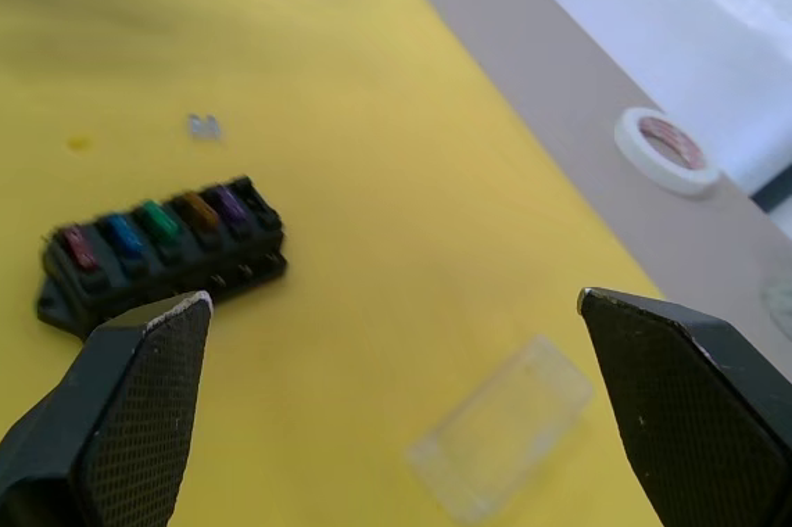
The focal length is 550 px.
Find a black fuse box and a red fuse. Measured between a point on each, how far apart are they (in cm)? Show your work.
Black fuse box: at (214, 240), depth ≈ 22.7 cm
Red fuse: at (81, 251), depth ≈ 20.3 cm
Gap in the image plane ≈ 4.5 cm
Depth gap = 22.7 − 20.3 = 2.4 cm
Total distance = √(gap in the image plane² + depth gap²) = √(4.5² + 2.4²) = 5.1 cm
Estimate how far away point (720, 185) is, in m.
0.515
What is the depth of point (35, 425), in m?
0.061
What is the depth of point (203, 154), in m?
0.294
